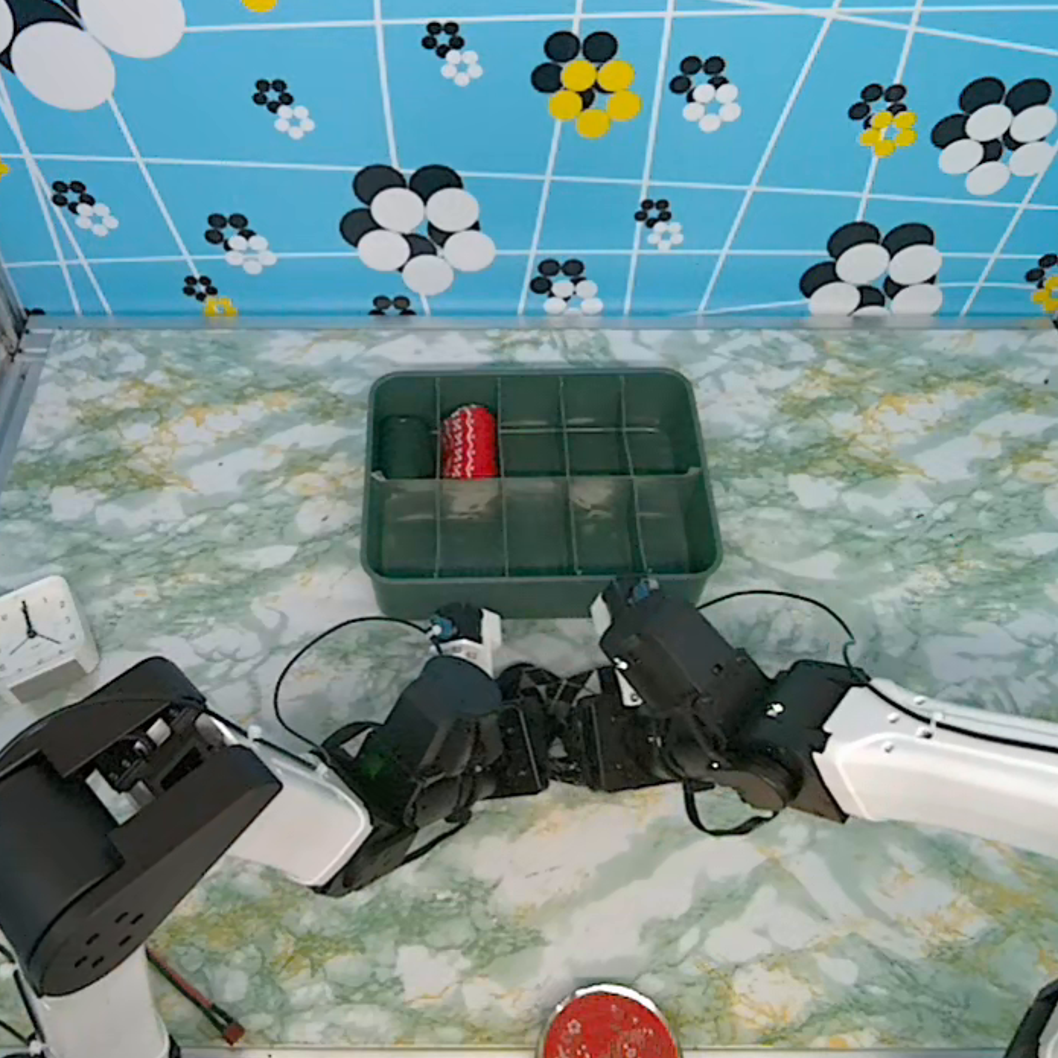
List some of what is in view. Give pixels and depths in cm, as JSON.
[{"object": "green compartment tray", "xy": [466, 478], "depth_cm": 103.1}, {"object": "dark green roll in tray", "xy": [408, 442], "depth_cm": 104.9}, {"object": "white square clock", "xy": [28, 637], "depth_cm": 95.7}, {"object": "red soda can", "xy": [474, 442], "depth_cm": 104.9}]
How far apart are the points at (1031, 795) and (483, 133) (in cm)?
77.3
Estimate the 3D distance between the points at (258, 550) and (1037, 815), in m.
0.71
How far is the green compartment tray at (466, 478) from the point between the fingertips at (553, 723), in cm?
23.6
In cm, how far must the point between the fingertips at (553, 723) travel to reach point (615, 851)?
11.0
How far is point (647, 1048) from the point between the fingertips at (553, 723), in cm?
24.9
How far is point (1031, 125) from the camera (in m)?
1.07
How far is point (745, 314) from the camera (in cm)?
126.9
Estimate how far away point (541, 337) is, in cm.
121.7
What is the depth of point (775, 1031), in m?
0.79
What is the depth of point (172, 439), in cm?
113.0
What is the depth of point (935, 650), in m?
0.98
